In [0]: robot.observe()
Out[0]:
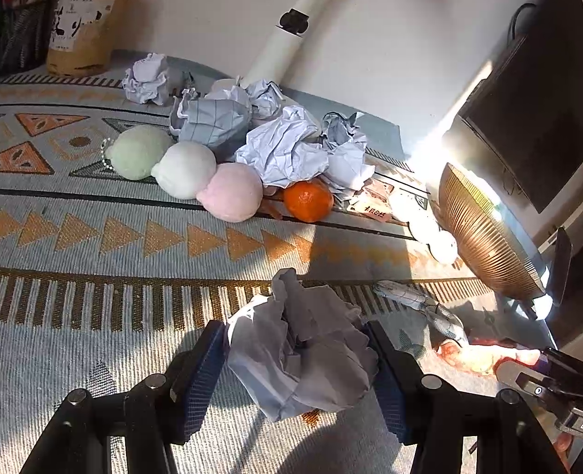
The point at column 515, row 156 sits 55.9 cm from the camera.
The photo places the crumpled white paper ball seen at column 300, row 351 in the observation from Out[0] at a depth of 8.9 cm.
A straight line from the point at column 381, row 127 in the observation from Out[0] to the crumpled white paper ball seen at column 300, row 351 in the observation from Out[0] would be 53.6 cm long.
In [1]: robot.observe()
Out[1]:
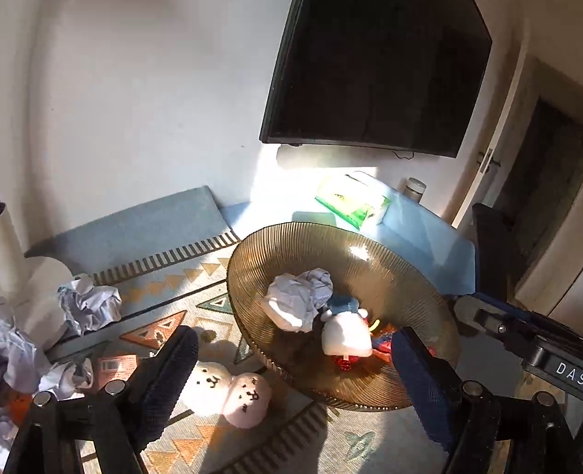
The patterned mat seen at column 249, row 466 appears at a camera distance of 17.9 cm.
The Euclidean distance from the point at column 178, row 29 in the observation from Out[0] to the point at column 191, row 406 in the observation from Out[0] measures 43.7 cm.
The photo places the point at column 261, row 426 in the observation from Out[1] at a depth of 21.5 cm.
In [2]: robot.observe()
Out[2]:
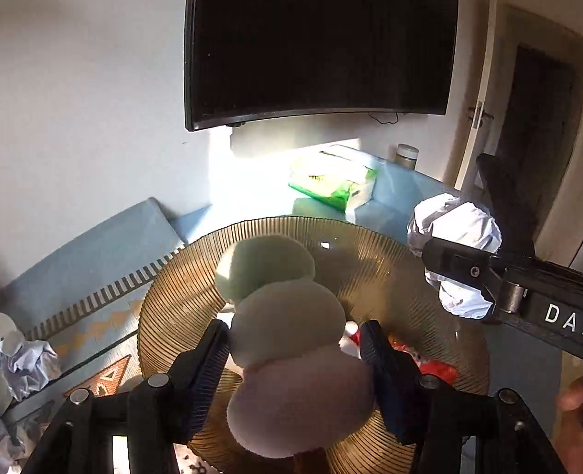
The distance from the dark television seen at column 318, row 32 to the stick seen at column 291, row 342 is 38.7 cm.
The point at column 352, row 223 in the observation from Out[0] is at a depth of 27.0 cm.
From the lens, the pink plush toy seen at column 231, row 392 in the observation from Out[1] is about 21.0 cm away.
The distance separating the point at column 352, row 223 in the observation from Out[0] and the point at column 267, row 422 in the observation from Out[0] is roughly 19.9 cm.
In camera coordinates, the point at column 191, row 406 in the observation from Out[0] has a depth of 6.7 cm.
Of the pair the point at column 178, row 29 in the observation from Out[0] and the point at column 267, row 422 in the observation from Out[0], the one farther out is the point at column 178, row 29 in the observation from Out[0].
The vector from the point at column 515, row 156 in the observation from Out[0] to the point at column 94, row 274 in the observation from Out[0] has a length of 85.5 cm.
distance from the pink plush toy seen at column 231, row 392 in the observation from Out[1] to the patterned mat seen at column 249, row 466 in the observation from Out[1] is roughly 7.0 cm
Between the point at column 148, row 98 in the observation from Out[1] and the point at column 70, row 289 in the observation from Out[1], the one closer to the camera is the point at column 70, row 289 in the observation from Out[1].
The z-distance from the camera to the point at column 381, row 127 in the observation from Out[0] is 52.2 cm.
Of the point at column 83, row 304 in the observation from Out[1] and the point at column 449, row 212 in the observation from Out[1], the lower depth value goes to the point at column 83, row 304 in the observation from Out[1].
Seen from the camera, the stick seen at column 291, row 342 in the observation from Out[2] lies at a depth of 9.8 cm.
